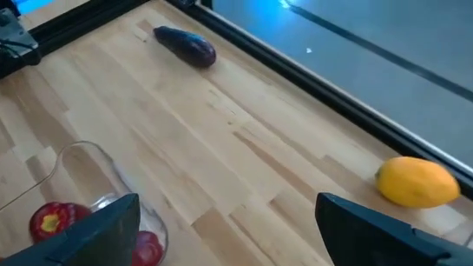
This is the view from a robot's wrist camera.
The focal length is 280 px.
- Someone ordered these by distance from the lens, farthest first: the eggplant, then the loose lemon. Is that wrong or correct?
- correct
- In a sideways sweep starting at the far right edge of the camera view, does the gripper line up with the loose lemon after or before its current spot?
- before
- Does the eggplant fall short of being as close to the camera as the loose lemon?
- yes
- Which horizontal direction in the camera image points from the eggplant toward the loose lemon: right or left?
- right
